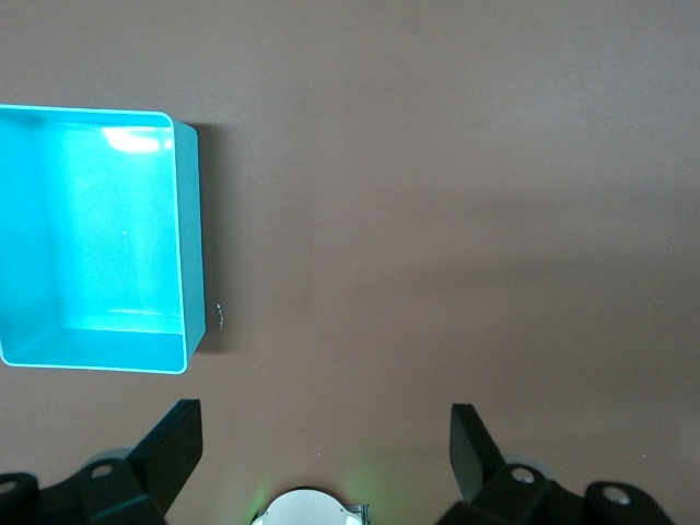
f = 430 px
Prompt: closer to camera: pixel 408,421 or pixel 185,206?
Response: pixel 185,206

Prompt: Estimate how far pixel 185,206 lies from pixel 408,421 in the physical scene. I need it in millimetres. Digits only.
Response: 465

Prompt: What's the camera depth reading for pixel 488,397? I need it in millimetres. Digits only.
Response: 667

